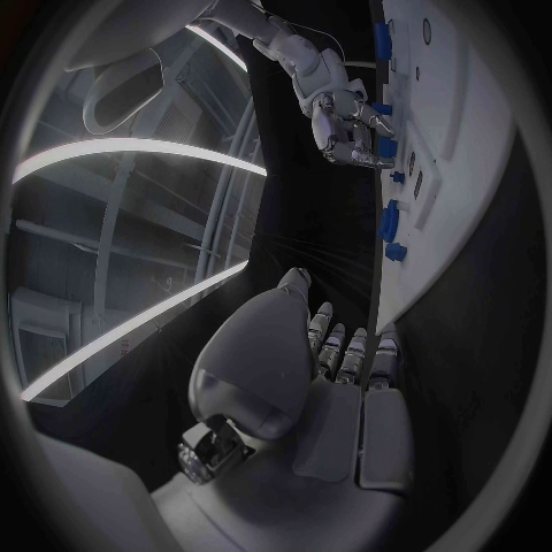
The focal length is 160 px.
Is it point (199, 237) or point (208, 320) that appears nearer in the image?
point (208, 320)

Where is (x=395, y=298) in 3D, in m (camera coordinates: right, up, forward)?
(0.148, -0.021, 0.167)

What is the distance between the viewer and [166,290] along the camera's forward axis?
6.689ft

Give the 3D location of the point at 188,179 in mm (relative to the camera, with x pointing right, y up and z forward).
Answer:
(-1434, 1242, 2036)

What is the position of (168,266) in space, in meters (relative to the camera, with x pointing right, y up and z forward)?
(-1.660, 0.146, 2.001)

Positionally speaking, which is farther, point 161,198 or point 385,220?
point 161,198

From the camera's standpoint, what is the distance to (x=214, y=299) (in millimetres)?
1149

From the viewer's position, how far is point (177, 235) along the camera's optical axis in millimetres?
2010

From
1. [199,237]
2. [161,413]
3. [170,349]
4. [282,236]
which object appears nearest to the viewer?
[161,413]

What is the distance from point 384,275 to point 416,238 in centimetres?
12.1

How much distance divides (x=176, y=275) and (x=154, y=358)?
1764 millimetres

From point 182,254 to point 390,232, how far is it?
2.583 meters

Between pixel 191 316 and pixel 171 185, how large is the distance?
1848mm

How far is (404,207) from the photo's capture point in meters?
0.150

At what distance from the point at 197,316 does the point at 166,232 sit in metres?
1.540

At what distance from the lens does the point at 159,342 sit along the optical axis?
75.7 centimetres

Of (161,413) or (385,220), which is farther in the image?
(161,413)

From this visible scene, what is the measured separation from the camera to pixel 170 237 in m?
1.926

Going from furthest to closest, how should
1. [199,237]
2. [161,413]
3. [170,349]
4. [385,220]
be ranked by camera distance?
[199,237] → [170,349] → [161,413] → [385,220]

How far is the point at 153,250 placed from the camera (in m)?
1.752

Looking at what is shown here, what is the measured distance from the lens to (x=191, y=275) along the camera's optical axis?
92.98 inches

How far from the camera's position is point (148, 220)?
5.168 feet

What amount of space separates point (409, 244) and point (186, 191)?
2.733m
